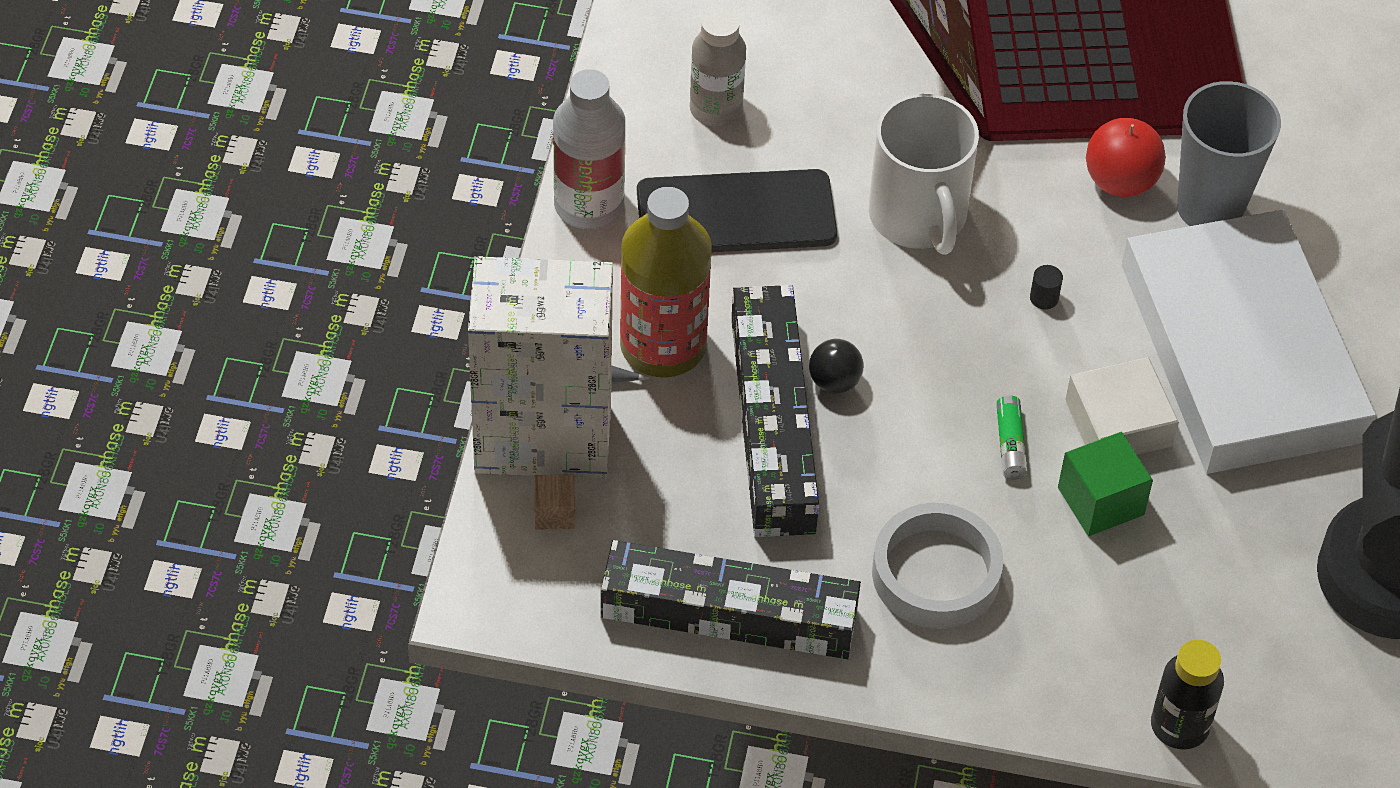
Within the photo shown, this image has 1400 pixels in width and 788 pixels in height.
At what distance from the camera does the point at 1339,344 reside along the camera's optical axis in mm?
2557

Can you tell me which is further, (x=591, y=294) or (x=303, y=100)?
(x=303, y=100)

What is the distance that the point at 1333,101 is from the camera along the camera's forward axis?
9.010ft

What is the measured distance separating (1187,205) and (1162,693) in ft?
1.53

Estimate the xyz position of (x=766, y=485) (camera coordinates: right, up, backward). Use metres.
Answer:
(0.049, -0.067, -2.460)

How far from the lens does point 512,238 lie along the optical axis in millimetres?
3745

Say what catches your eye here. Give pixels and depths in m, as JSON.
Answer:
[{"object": "box", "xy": [729, 599], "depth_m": 2.405}, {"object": "cup", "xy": [1223, 150], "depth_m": 2.660}]

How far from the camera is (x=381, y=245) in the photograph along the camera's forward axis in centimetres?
373.4

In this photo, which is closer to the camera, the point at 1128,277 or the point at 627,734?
the point at 1128,277

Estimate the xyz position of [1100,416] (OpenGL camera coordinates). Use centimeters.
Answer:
(29.9, -1.7, -251.3)

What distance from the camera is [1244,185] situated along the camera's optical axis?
8.552ft

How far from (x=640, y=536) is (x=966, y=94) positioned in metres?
0.47

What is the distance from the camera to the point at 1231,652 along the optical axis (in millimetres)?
2438

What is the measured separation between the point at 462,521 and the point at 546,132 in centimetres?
140.7

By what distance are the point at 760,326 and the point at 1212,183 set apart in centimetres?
37.3

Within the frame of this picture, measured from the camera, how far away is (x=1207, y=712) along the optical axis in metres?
2.35

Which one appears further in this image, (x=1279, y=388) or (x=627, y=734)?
(x=627, y=734)

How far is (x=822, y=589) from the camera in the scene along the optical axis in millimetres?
2412
